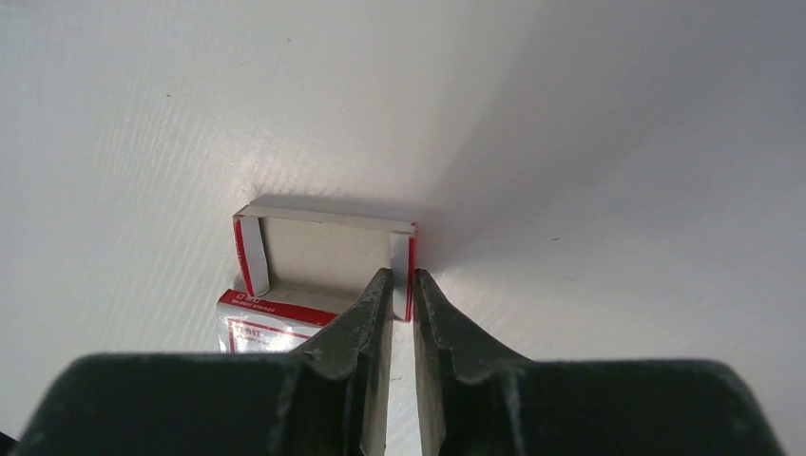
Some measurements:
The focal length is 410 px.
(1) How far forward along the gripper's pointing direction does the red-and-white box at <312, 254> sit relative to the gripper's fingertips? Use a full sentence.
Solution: Counting only the direction the gripper points, the red-and-white box at <312, 254> is ahead of the jaw tips by 0.011 m.
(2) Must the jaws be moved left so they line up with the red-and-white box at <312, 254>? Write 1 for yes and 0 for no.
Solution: 1
